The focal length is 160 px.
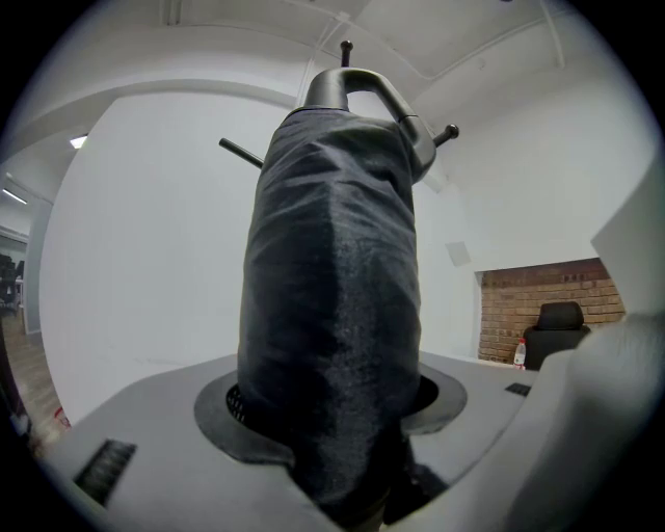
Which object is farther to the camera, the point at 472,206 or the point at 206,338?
the point at 472,206

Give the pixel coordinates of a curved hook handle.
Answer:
(354,86)

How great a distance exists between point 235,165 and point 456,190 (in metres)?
1.710

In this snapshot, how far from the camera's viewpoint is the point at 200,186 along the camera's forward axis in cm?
40.4

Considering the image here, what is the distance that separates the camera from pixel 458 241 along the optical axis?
109.6 centimetres

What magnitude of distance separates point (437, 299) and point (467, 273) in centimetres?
44.1

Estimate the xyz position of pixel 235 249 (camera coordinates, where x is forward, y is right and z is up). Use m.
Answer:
(0.443, -0.305, 0.050)

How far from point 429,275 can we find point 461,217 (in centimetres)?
71.7

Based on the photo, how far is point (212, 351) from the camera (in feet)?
1.183

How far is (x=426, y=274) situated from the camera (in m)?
0.918

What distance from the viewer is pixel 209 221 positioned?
41.4 cm

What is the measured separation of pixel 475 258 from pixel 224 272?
1.632m

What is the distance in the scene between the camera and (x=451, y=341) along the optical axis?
1030mm

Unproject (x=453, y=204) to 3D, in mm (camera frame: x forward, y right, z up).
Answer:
(1162, 1093, 561)

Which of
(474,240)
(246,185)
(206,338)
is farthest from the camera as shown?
(474,240)

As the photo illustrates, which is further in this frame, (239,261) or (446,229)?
(446,229)

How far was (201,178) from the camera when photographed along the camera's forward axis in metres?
0.406

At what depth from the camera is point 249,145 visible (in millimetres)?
497
